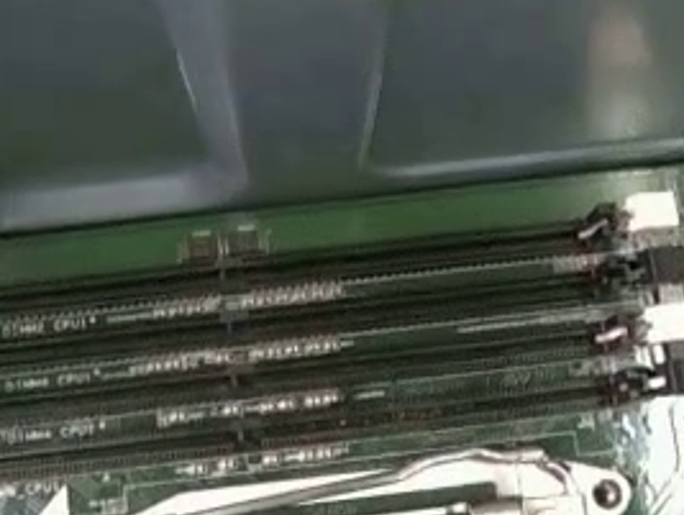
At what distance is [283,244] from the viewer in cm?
19.8

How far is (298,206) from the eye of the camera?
20.1cm

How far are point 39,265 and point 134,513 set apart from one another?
2.01 inches

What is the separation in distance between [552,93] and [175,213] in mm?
76

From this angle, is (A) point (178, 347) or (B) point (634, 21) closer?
(B) point (634, 21)

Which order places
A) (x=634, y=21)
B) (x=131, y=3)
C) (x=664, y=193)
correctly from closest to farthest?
(x=131, y=3) < (x=634, y=21) < (x=664, y=193)

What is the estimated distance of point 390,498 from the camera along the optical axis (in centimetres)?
18.6

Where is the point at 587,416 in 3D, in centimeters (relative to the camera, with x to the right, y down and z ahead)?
(4.7, 3.0, 19.3)

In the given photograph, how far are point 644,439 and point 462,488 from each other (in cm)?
3.7

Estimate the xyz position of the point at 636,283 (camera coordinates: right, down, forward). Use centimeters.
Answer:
(5.4, 0.5, 18.8)

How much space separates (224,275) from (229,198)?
1.5 centimetres

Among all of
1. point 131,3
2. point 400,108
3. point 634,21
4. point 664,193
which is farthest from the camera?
point 664,193

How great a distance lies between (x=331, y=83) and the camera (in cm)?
15.2

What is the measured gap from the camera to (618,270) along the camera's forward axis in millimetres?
189

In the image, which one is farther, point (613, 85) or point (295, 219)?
point (295, 219)

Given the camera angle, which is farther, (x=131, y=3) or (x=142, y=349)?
(x=142, y=349)

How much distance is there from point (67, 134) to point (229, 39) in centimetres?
4.1

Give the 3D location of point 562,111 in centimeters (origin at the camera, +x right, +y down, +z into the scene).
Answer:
(3.8, -2.5, 17.5)

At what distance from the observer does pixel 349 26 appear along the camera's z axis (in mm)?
134

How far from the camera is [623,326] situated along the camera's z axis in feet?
0.620

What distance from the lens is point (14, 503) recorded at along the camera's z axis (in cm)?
18.6

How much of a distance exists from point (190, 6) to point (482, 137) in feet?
0.246

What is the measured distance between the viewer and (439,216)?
199mm
